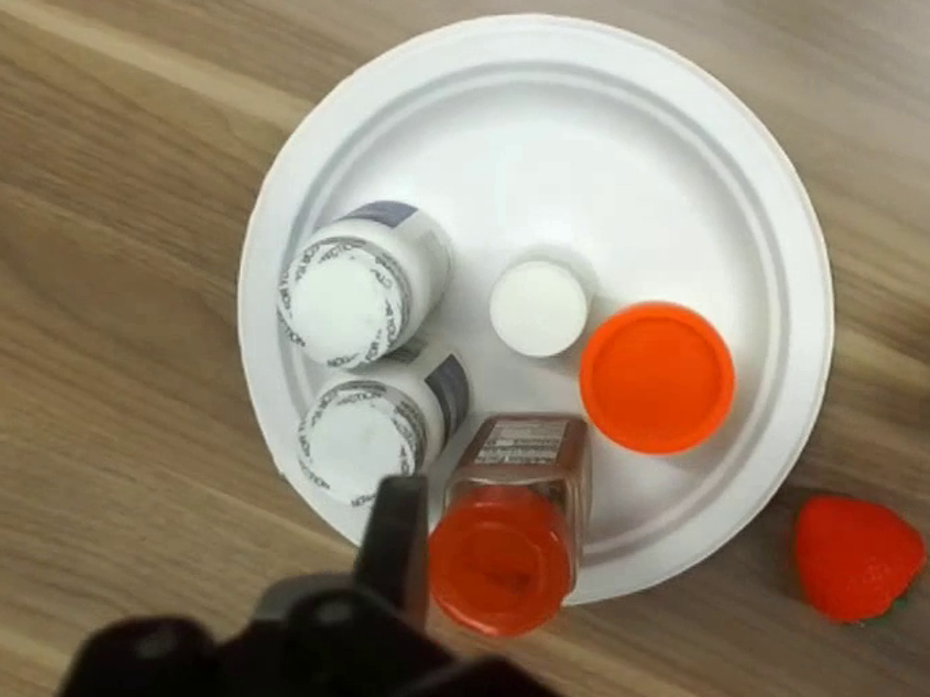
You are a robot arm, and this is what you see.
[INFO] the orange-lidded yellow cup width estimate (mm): 50
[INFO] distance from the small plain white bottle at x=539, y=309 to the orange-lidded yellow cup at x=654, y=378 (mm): 44
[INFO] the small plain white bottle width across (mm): 33
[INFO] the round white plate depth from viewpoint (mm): 363
